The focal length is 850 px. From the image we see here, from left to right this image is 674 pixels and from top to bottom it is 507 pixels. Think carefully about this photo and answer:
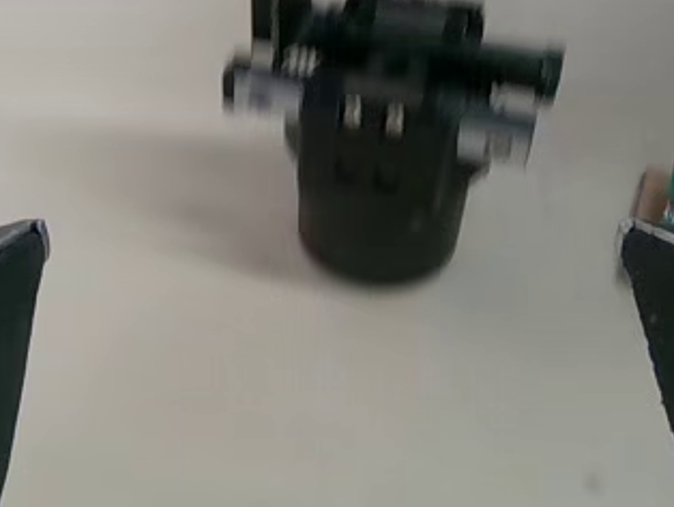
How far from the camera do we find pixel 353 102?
202 mm

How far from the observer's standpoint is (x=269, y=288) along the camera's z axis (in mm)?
242

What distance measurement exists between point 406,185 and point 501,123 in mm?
28

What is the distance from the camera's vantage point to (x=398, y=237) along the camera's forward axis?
23.0 cm

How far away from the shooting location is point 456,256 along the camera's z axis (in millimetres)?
254

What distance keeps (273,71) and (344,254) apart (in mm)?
58

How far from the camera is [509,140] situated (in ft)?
0.681

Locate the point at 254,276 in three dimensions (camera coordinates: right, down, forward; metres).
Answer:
(-0.024, 0.006, 0.245)

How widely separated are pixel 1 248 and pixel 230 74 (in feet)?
0.444

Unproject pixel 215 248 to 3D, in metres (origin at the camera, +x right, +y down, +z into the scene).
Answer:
(-0.036, -0.002, 0.250)

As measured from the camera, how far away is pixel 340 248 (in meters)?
0.237

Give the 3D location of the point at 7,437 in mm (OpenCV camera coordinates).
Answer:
(-33, 19, 84)

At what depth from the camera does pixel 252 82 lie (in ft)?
0.685

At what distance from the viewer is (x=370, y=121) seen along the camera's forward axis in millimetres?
204

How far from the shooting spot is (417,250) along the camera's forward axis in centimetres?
23.5
